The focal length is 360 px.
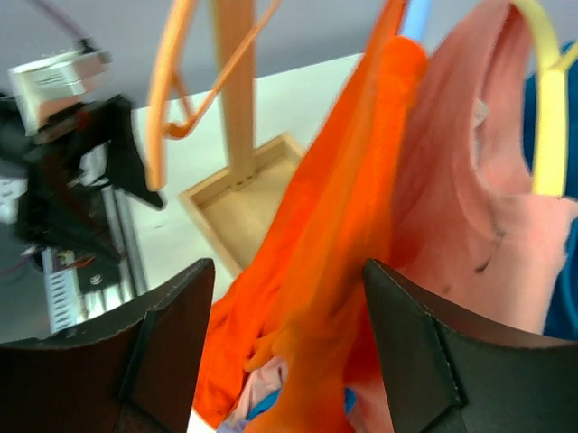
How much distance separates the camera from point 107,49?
2.135ft

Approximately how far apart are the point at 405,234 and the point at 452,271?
9.6 centimetres

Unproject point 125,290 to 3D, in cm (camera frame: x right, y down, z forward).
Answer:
(-28.4, 11.8, 59.7)

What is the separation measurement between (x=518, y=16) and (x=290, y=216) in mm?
332

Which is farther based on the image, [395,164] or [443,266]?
[443,266]

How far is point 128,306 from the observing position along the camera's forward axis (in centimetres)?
9.4

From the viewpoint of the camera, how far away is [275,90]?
77.7 cm

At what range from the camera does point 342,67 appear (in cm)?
81.1

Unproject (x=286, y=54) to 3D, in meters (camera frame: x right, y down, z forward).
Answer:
(-0.014, -0.386, 0.819)

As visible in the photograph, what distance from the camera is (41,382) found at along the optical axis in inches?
1.97

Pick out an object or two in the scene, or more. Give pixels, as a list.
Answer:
- orange fabric [316, 253]
- yellow hanger [546, 118]

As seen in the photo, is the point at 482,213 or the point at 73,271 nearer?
the point at 482,213

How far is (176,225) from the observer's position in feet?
2.12

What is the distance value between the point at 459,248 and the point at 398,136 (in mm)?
74

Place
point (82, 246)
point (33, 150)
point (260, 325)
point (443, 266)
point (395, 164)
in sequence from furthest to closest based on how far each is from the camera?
1. point (260, 325)
2. point (82, 246)
3. point (33, 150)
4. point (443, 266)
5. point (395, 164)

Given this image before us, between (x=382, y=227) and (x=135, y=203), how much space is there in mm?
616

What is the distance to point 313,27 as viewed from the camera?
77.5 cm

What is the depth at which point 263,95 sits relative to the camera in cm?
77.0
